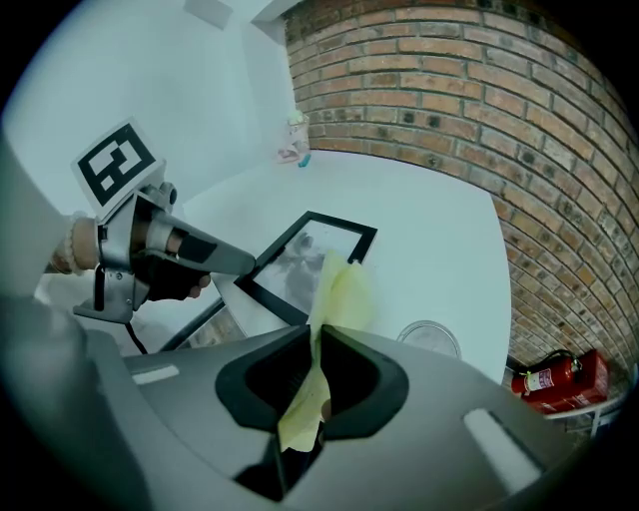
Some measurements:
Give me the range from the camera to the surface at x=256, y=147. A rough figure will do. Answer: about 55 cm
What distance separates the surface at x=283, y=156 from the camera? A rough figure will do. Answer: about 55 cm
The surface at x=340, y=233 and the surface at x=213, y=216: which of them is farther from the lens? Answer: the surface at x=213, y=216
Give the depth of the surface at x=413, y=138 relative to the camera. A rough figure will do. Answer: about 36 cm
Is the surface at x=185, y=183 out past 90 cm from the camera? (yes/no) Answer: no
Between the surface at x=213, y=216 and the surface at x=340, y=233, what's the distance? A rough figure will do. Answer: about 29 cm
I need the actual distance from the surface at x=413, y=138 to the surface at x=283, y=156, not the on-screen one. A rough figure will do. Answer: about 49 cm
